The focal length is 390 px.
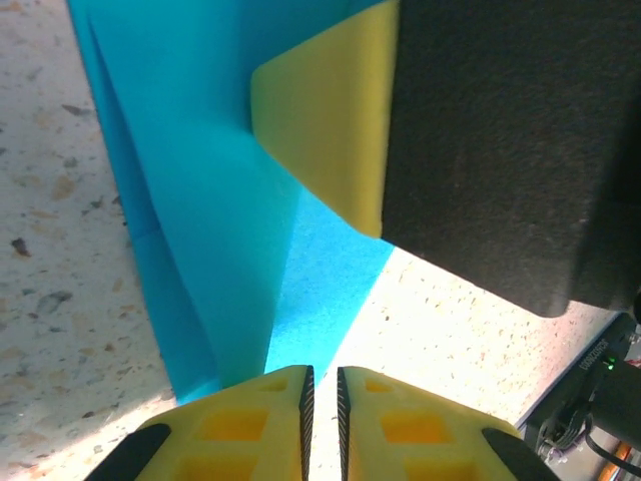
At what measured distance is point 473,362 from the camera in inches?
7.87

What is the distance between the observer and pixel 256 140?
3.35 inches

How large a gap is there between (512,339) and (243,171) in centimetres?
20.0

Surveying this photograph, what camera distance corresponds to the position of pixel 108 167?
0.072 metres

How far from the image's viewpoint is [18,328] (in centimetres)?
7.1

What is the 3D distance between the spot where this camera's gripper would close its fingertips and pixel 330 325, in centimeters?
3.1

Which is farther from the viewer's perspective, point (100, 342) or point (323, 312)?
point (323, 312)

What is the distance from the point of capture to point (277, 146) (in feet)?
0.258

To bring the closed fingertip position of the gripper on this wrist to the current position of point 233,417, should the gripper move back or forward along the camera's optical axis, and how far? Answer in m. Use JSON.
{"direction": "back", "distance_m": 0.022}

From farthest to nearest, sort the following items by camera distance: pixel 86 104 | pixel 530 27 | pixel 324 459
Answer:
pixel 324 459
pixel 86 104
pixel 530 27

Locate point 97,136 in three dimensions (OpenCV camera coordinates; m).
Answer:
(-0.040, -0.018, 0.069)

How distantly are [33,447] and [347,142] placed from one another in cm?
8.8

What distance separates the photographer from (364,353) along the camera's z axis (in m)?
0.139

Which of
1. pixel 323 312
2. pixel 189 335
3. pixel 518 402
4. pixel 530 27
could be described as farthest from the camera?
pixel 518 402

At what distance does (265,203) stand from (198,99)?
0.028m

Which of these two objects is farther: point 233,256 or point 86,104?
point 233,256

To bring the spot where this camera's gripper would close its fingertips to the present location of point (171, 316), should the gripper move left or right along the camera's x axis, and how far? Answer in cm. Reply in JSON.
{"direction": "left", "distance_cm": 3.5}

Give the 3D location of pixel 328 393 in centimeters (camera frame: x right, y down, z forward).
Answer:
(0.3, 5.3, 13.4)

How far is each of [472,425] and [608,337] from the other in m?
0.382

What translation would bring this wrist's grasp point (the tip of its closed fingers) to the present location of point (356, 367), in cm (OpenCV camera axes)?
(0.7, -0.6, -0.7)

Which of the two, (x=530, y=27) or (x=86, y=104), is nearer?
(x=530, y=27)

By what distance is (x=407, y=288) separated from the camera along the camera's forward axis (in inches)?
5.61

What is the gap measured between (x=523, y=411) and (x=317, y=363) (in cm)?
23.5

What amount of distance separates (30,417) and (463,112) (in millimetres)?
97

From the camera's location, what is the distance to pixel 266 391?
7.5cm

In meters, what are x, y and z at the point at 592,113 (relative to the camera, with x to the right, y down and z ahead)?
(0.032, -0.015, 0.046)

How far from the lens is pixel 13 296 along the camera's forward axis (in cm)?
6.9
